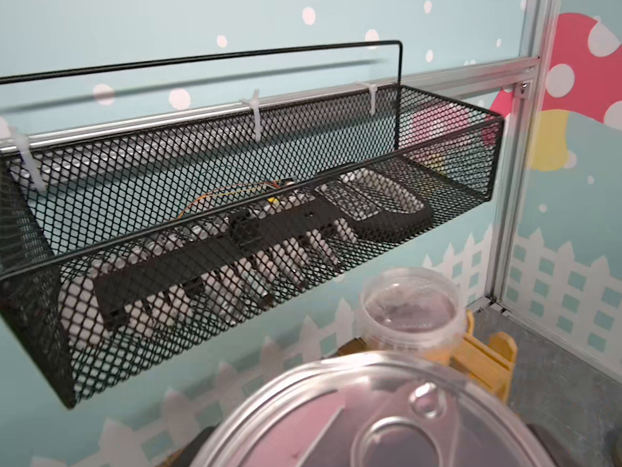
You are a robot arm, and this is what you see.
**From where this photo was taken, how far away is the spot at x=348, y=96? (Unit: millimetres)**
I'd estimate 393 mm.

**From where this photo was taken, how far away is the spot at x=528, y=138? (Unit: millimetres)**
I'd estimate 602 mm.

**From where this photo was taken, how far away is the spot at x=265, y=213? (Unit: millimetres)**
I'd estimate 312 mm.

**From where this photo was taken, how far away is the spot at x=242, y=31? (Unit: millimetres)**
I'd estimate 359 mm.

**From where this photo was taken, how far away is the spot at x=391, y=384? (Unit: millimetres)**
I'd estimate 83 mm.

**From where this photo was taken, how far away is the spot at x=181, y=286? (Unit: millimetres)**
I'd estimate 255 mm.

